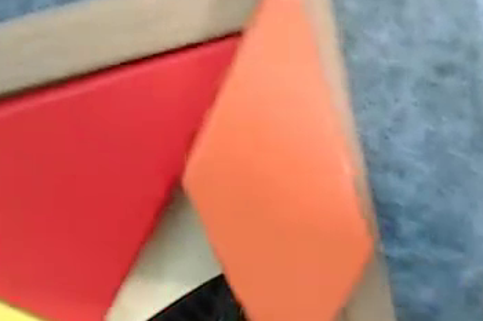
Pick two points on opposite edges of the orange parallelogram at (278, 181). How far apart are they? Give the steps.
Actual span ≈ 3.1 cm
Endpoints: (201, 214), (359, 148)
Span in the image = √((359 - 201)² + (214 - 148)²) = 171 px
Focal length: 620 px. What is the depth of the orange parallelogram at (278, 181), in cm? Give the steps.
Depth = focal length · actual span / span in the image = 620 · 3.1 / 171 = 11.2 cm
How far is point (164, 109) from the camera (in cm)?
10.4
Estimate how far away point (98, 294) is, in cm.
12.1
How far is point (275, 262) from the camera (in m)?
0.110
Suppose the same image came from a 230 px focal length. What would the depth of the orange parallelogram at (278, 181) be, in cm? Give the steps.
Depth = focal length · actual span / span in the image = 230 · 3.1 / 171 = 4.2 cm
